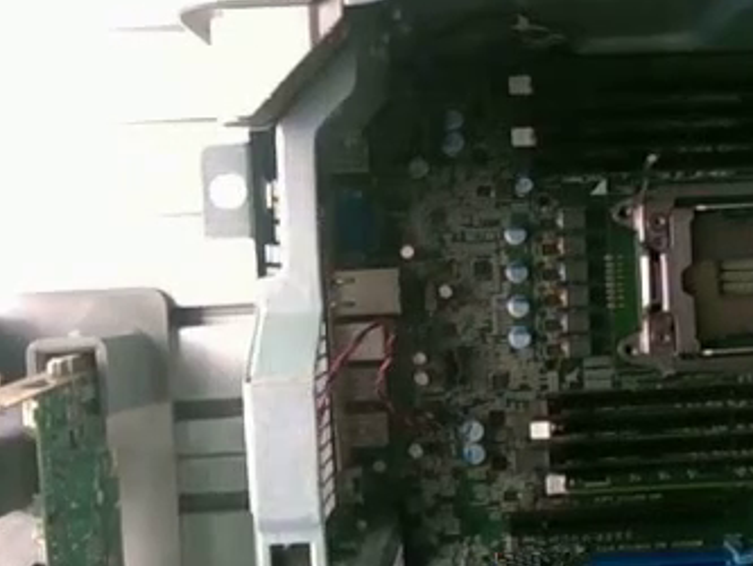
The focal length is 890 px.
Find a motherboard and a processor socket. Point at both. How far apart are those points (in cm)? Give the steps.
Motherboard: pixel (699, 367), depth ≈ 36.2 cm
Processor socket: pixel (740, 263), depth ≈ 36.2 cm
Offset in the image plane ≈ 4.5 cm
Depth offset = 36.2 − 36.2 = 0.0 cm
Total distance = √(offset in the image plane² + depth offset²) = √(4.5² + 0.0²) = 4.5 cm
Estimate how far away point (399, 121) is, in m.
0.357
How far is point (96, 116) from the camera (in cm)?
37.3
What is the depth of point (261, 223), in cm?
22.6
